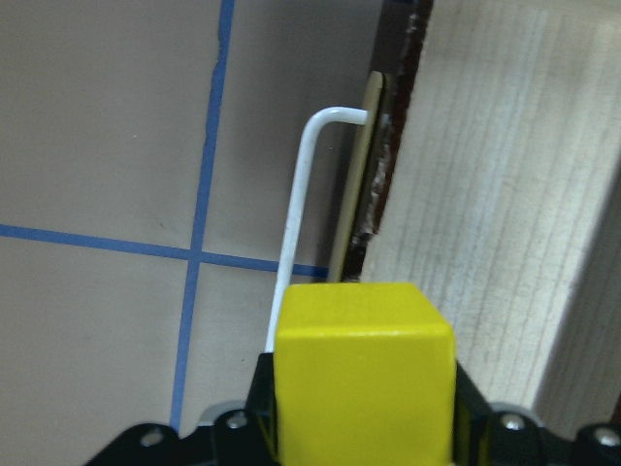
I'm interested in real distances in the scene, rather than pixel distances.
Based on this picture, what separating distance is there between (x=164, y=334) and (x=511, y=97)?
336 millimetres

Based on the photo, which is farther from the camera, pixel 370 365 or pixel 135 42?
pixel 135 42

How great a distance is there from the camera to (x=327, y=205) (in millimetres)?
398

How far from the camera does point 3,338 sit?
39.1 centimetres

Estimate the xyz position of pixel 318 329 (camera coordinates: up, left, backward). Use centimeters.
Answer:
(-2.6, -0.2, -12.2)

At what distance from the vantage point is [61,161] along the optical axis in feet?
1.189

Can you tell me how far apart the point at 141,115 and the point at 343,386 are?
31.2 cm

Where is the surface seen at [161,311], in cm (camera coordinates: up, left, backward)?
(-6.8, 13.5, -40.2)

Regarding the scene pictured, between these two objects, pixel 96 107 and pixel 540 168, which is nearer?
pixel 540 168

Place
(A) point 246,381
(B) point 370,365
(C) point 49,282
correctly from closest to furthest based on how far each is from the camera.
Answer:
(B) point 370,365 < (C) point 49,282 < (A) point 246,381

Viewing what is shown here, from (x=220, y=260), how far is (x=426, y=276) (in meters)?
0.187

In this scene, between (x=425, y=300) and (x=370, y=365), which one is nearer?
(x=370, y=365)

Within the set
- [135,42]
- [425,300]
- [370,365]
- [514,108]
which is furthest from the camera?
[135,42]

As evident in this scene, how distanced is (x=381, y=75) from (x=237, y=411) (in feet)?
0.550

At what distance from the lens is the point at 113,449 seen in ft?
0.329

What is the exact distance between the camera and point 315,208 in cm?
39.7

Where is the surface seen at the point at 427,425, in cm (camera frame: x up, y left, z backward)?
(-5.3, -3.2, -12.6)

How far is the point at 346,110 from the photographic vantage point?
22.5cm

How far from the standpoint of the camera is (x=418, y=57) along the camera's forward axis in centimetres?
19.2

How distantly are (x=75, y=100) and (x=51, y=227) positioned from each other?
10.6cm

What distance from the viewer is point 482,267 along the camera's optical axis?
11.55 inches

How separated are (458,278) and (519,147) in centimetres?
9.0

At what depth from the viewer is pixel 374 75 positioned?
0.227m
